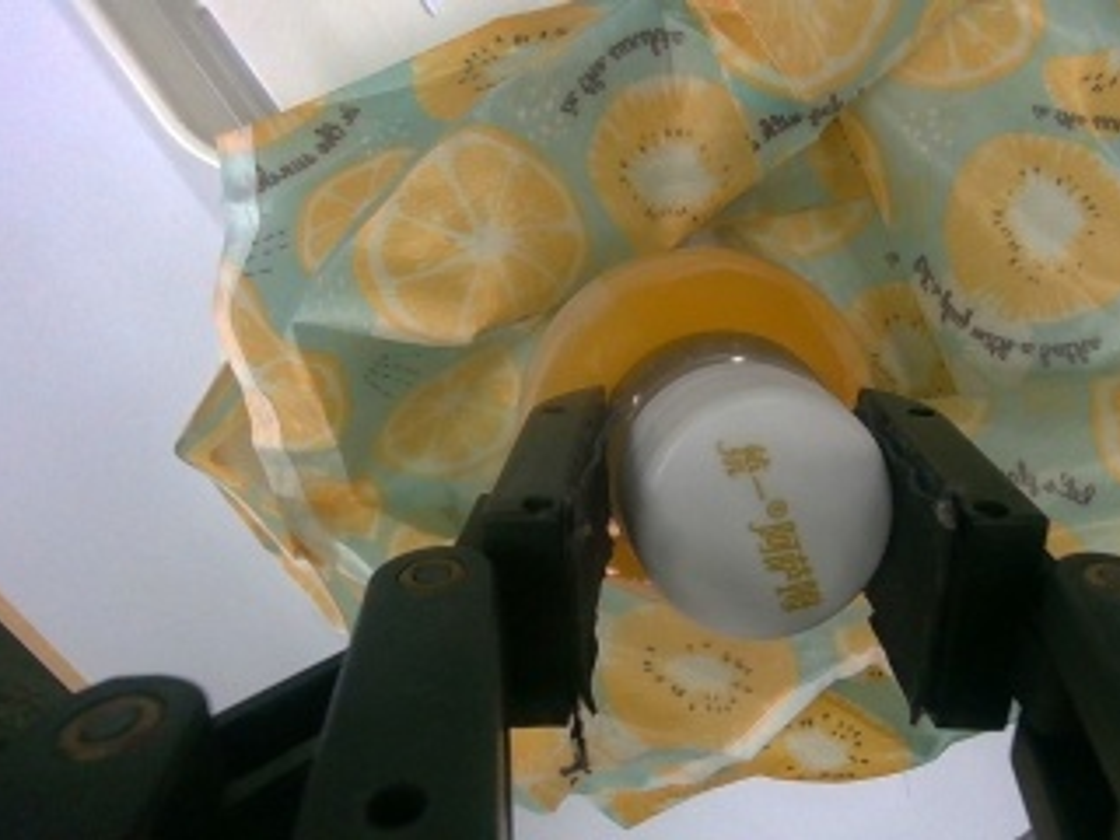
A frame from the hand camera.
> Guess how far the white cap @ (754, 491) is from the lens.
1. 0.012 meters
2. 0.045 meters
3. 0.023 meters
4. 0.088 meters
4. 0.088 meters
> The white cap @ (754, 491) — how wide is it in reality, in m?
0.031 meters
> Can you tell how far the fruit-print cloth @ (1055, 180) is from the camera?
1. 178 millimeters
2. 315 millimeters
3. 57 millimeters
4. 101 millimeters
1. 178 millimeters
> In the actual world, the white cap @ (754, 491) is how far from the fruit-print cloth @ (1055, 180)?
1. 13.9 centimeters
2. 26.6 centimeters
1. 13.9 centimeters
